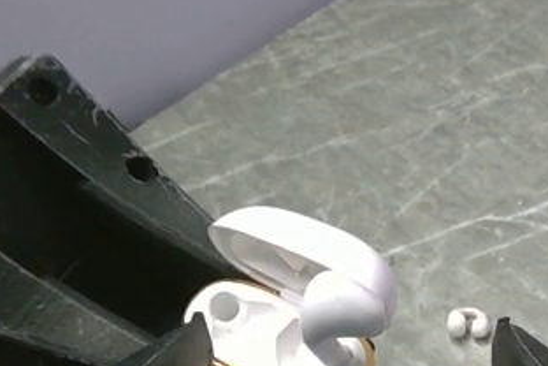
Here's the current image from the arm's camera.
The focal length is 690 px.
[request] Could you tell me whether the earbud located at column 338, row 307 would fit into a gap 1.5 inches wide? Reply YES or NO.
[reply] YES
[request] How far is the charging case located at column 276, row 245 from the earbud located at column 338, row 307?
[reply] The 3D distance between the charging case located at column 276, row 245 and the earbud located at column 338, row 307 comes to 1.1 inches.
